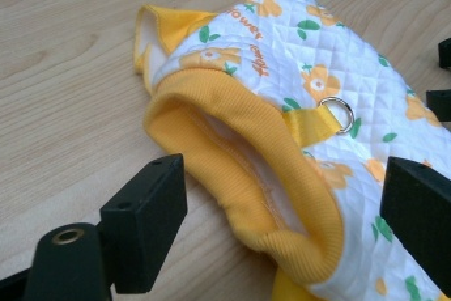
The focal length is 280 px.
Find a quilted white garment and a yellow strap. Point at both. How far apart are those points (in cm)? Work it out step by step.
Quilted white garment: pixel (277, 42), depth ≈ 17.7 cm
Yellow strap: pixel (313, 123), depth ≈ 15.9 cm
Offset across the image ≈ 5.6 cm
Depth offset = 17.7 − 15.9 = 1.8 cm
Straight-line distance = √(offset across the image² + depth offset²) = √(5.6² + 1.8²) = 5.9 cm
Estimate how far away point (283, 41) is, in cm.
18.0
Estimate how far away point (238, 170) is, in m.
0.14
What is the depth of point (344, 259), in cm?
10.3
